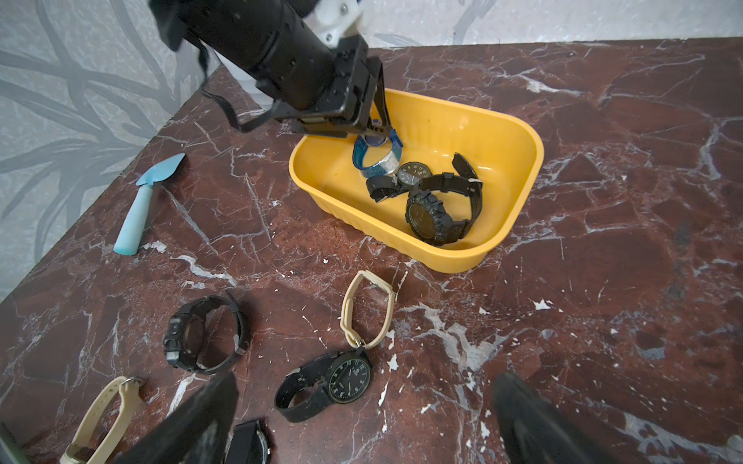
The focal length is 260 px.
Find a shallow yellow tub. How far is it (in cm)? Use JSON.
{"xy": [439, 128], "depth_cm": 31.6}
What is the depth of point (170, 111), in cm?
62.4
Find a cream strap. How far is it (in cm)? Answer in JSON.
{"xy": [354, 339], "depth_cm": 24.0}
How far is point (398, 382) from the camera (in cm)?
23.3
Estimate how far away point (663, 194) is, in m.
0.258
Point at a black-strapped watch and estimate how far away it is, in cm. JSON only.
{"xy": [187, 324], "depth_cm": 26.3}
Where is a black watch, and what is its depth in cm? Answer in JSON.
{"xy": [437, 229], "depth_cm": 25.1}
